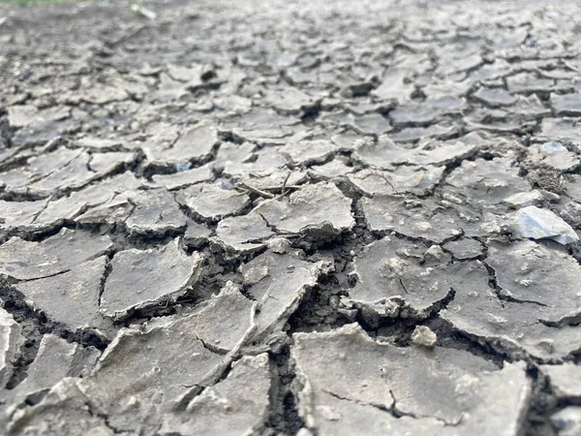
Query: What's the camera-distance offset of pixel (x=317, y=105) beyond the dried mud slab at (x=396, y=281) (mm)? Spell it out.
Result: three hundred millimetres
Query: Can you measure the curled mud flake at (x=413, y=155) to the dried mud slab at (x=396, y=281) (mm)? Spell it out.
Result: one hundred ninety-three millimetres
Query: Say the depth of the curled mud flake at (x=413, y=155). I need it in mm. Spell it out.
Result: seven hundred forty-three millimetres
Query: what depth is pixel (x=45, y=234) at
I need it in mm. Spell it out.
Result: six hundred seventy-three millimetres
